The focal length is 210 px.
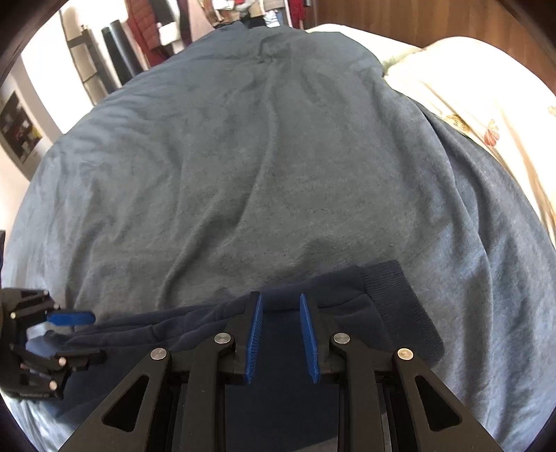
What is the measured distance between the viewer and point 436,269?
0.136 meters

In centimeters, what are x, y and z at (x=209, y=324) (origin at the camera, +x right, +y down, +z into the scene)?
(-5.2, 6.2, 14.1)

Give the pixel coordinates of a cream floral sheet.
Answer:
(479, 104)

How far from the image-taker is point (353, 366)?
60 millimetres

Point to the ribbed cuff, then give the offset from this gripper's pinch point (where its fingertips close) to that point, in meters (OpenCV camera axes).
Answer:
[399, 306], offset (0.082, 0.011, -0.001)

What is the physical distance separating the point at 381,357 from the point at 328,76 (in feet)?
1.189

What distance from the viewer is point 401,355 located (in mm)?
62

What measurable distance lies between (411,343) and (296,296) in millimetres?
89

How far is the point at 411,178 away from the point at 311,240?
0.120 m

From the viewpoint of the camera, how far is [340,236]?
166 millimetres

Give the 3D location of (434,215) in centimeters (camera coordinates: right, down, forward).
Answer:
(13.4, -2.1, 15.1)

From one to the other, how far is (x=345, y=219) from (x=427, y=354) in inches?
4.94

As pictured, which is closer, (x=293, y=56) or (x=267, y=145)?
(x=267, y=145)

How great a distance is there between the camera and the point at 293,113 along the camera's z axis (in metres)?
0.245

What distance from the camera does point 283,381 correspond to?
120 mm

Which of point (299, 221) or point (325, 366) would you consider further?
point (299, 221)

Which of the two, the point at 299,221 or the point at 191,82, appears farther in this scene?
the point at 191,82

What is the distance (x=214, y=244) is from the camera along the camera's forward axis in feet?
0.583

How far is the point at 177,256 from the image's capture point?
181 mm

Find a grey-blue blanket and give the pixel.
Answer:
(261, 156)
